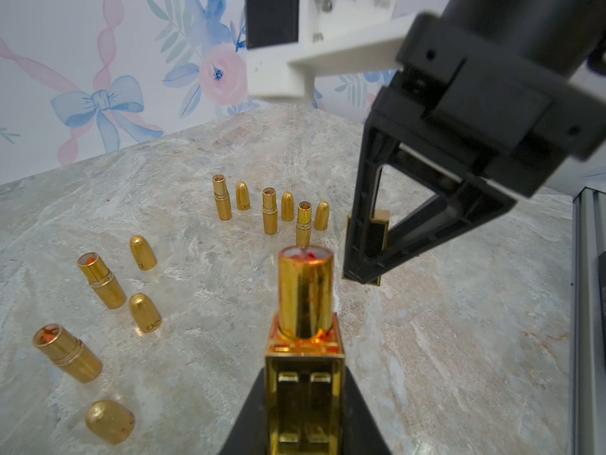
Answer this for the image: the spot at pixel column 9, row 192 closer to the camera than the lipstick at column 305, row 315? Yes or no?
no
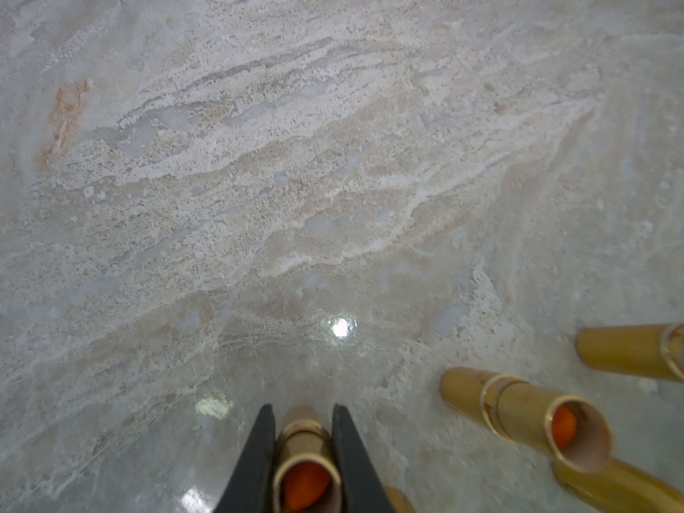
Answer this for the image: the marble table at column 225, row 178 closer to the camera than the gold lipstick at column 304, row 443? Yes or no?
no
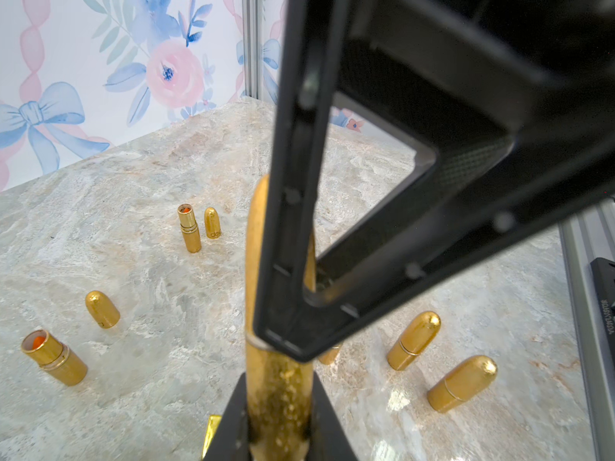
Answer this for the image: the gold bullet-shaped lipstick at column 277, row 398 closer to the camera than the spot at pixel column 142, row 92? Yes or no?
yes
